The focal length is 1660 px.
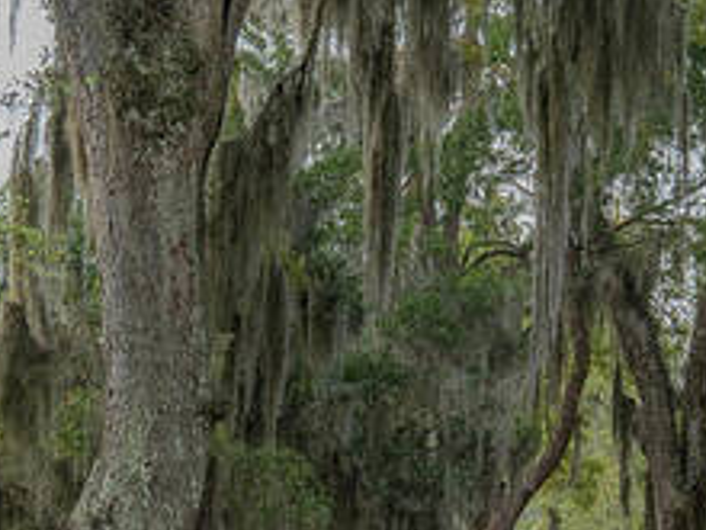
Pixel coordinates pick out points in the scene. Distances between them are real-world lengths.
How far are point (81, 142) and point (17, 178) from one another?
4.69ft

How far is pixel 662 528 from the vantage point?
14678mm

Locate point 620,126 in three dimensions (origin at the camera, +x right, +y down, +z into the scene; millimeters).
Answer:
(1822, -932, 11366)

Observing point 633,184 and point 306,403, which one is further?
point 633,184

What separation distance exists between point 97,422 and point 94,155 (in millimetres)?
1983

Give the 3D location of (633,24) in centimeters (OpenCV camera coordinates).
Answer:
(173, -147, 1036)

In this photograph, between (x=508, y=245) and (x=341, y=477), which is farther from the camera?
(x=508, y=245)

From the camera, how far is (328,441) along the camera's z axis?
10.5m

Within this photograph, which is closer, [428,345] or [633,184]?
[428,345]

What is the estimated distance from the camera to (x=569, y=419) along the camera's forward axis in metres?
14.0

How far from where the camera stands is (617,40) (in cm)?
1035

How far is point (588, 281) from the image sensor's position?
13.6 m

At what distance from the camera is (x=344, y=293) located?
10.4 meters

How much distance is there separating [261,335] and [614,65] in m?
2.78

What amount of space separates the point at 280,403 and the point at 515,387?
230 centimetres

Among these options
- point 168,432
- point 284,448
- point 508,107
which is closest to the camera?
point 168,432

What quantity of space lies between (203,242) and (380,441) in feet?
7.72

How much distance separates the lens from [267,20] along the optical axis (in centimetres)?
1208

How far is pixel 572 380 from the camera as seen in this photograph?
13961mm

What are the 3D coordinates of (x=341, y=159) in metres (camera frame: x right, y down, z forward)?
(-0.07, -0.69, 10.93)

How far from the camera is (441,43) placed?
10355 millimetres

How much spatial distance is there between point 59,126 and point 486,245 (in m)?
5.03

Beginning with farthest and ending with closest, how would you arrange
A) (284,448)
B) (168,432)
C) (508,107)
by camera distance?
(508,107) → (284,448) → (168,432)
